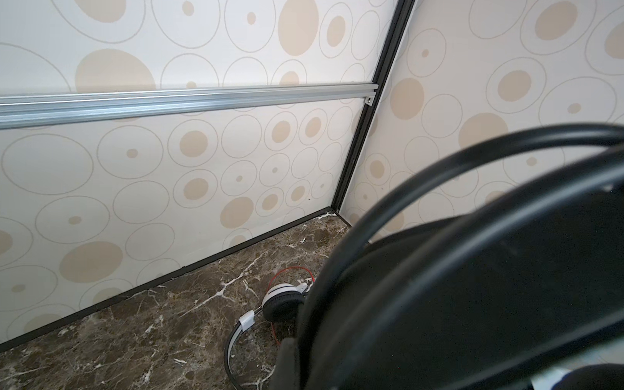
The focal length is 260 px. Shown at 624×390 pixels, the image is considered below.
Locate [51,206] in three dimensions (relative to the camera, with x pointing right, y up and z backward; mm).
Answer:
(-443, -18, -427)

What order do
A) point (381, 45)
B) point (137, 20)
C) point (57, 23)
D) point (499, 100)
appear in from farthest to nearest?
point (381, 45) > point (499, 100) > point (137, 20) > point (57, 23)

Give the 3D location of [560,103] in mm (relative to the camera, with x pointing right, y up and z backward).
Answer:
(494, 168, -533)

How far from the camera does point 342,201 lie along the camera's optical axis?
1.029 metres

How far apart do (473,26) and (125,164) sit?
786 mm

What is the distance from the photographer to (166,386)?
0.475 metres

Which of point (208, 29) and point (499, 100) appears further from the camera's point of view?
point (499, 100)

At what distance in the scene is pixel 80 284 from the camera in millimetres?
531

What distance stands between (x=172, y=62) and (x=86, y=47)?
111 millimetres

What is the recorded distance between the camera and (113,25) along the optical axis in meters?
0.361

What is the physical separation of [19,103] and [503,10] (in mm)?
850

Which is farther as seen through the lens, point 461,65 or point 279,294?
point 461,65

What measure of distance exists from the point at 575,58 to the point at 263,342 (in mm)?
823

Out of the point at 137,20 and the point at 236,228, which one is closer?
the point at 137,20

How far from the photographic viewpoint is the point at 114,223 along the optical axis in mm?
515

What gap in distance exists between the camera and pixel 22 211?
1.326 feet

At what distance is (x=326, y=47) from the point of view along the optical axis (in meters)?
0.619

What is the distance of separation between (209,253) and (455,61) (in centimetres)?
79.8

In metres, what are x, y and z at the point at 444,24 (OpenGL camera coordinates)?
(0.322, 0.386, -0.653)

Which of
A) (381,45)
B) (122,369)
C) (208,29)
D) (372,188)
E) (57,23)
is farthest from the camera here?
(372,188)

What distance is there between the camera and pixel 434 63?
68.8 cm

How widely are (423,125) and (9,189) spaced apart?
868mm

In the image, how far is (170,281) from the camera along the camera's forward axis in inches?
24.88
